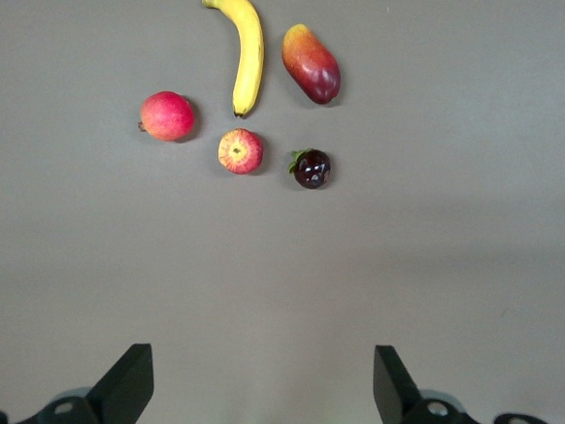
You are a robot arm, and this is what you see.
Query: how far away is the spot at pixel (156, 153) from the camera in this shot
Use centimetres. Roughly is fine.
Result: 65
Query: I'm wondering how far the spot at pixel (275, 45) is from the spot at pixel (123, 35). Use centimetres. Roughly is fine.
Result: 25
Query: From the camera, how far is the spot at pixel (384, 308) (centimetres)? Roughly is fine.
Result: 64
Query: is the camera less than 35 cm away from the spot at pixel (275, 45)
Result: No.
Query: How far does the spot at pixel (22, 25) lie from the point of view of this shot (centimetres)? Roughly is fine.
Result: 64
